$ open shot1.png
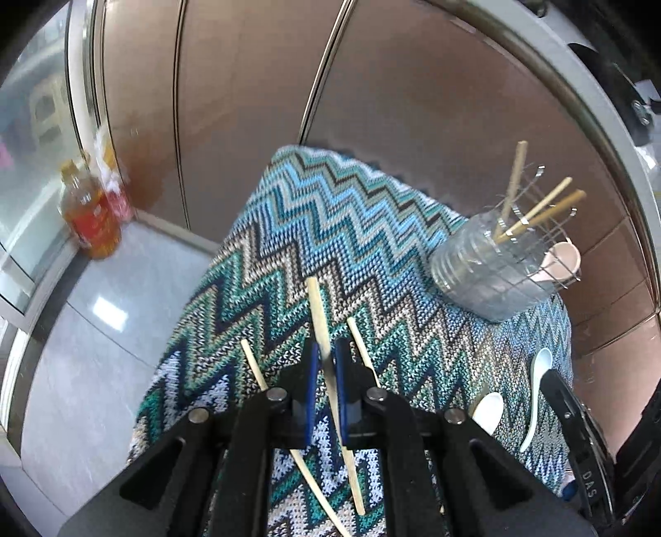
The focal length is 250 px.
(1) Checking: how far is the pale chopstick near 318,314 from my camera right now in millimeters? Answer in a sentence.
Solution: The pale chopstick near 318,314 lies at roughly 125 mm from the camera.
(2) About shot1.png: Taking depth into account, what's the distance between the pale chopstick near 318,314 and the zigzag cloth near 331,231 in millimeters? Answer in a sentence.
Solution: The real-world distance between the pale chopstick near 318,314 and the zigzag cloth near 331,231 is approximately 151 mm.
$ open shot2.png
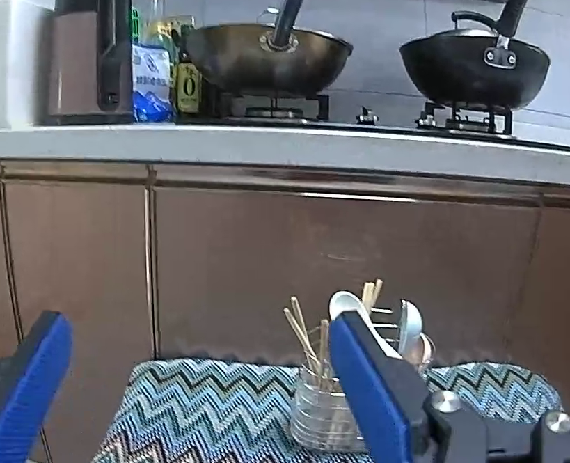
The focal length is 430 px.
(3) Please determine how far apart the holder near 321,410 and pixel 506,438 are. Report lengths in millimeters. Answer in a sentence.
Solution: The direct distance between the holder near 321,410 and pixel 506,438 works out to 381 mm.
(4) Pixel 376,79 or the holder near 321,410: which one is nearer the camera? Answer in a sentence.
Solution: The nearer to the camera, of pixel 376,79 and the holder near 321,410, is the holder near 321,410.
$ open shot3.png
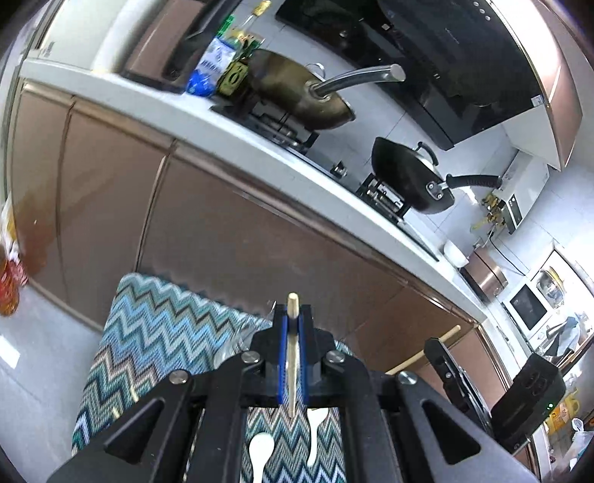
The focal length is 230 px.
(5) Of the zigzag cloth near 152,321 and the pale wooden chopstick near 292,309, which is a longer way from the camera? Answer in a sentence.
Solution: Out of the zigzag cloth near 152,321 and the pale wooden chopstick near 292,309, the one further from the camera is the zigzag cloth.
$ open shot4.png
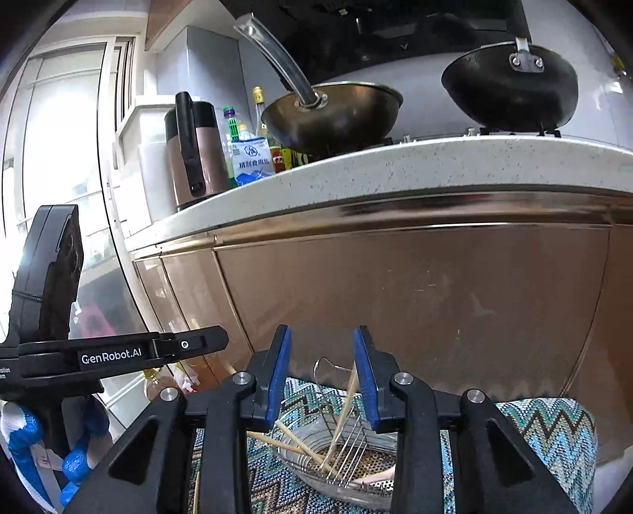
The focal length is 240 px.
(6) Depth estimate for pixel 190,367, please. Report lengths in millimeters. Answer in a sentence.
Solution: From the viewpoint of this photo, pixel 190,367 is 748 mm away.
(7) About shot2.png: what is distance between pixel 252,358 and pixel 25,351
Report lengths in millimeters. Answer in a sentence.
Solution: Pixel 25,351 lies at a distance from pixel 252,358 of about 556 mm.
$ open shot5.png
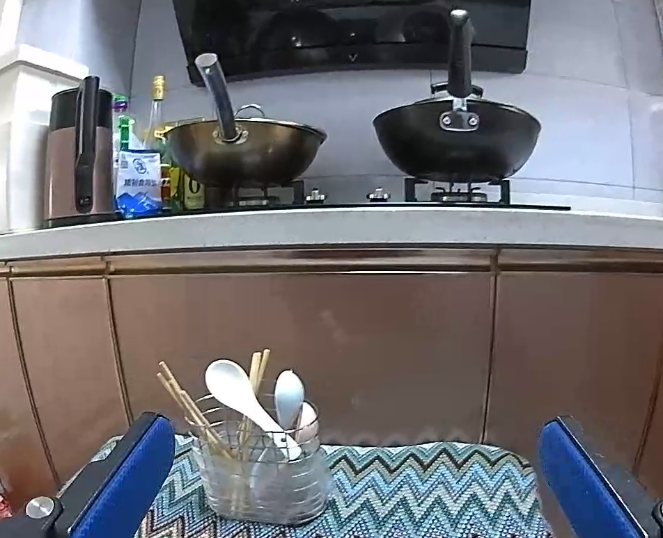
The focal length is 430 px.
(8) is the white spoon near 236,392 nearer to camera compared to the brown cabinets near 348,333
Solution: Yep
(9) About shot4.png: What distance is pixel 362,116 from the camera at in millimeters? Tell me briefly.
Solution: The scene depth at pixel 362,116 is 409 mm.
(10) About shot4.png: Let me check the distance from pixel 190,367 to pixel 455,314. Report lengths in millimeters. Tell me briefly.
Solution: Between pixel 190,367 and pixel 455,314, the distance is 869 mm.
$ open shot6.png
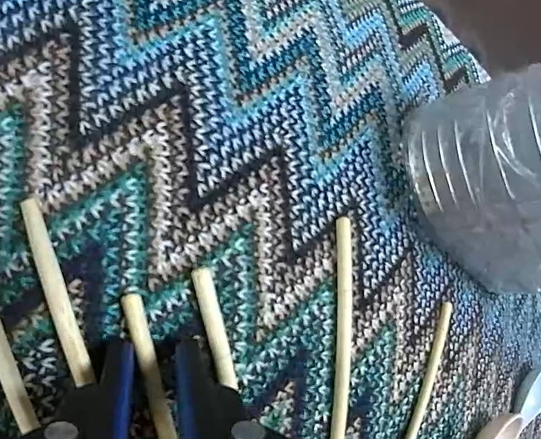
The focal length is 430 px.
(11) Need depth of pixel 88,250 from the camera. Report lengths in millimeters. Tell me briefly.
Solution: The distance between the lens and pixel 88,250 is 110 mm.
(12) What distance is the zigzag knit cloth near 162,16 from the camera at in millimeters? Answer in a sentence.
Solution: As far as I can tell, the zigzag knit cloth near 162,16 is 135 mm from the camera.
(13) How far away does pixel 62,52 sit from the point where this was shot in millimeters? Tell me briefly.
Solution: The distance from the camera to pixel 62,52 is 110 mm.
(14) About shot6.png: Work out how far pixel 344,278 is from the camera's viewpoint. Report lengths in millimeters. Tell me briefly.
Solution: Pixel 344,278 lies at roughly 164 mm from the camera.
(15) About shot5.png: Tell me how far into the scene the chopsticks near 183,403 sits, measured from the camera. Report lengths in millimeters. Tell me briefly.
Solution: The depth of the chopsticks near 183,403 is 427 mm.
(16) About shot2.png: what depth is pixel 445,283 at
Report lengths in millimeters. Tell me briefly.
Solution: Measured from the camera, pixel 445,283 is 585 mm away.
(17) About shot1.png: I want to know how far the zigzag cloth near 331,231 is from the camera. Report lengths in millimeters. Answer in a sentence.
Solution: The z-distance from the camera to the zigzag cloth near 331,231 is 260 mm.
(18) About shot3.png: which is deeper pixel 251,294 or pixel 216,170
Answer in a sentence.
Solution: Of pixel 251,294 and pixel 216,170, the more distant from the viewpoint is pixel 251,294.
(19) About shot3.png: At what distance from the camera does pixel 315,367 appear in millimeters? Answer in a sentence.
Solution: As far as I can tell, pixel 315,367 is 74 mm from the camera.
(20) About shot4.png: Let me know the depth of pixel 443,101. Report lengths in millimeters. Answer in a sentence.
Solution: From where the picture was taken, pixel 443,101 is about 558 mm away.
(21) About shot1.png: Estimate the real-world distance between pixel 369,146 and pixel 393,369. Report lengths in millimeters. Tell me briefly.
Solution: Straight-line distance, pixel 369,146 to pixel 393,369: 296 mm.
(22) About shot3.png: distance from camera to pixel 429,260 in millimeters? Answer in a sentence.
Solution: From where the picture was taken, pixel 429,260 is about 508 mm away.
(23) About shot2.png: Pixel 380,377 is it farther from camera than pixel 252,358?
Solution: Nope
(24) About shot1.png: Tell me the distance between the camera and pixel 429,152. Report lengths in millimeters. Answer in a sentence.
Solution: Seen from the camera, pixel 429,152 lies at a depth of 306 mm.
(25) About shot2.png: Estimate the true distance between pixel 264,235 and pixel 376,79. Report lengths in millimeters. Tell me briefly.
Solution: Straight-line distance, pixel 264,235 to pixel 376,79: 688 mm.
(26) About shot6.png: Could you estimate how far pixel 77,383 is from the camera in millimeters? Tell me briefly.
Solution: Pixel 77,383 sits 101 mm from the camera.
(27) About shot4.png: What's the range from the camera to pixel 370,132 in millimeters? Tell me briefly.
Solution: The depth of pixel 370,132 is 451 mm.
